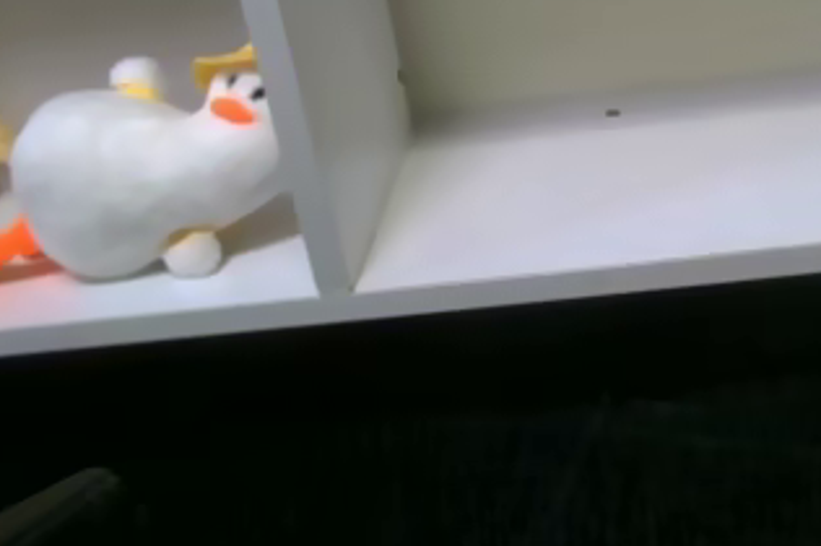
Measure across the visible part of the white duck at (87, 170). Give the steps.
Actual size ~ 7.5 cm
Edges: (79, 92), (98, 276)
Size in the image = sqrt((98 - 79)**2 + (276 - 92)**2) = 185 px
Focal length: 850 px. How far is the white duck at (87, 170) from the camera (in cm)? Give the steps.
Depth = focal length * actual size / size in the image = 850 * 7.5 / 185 = 34.5 cm
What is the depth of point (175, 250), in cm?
34.6
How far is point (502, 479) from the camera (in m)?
0.346
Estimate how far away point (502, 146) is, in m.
0.437
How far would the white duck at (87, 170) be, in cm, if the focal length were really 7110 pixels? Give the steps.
Depth = focal length * actual size / size in the image = 7110 * 7.5 / 185 = 288.2 cm
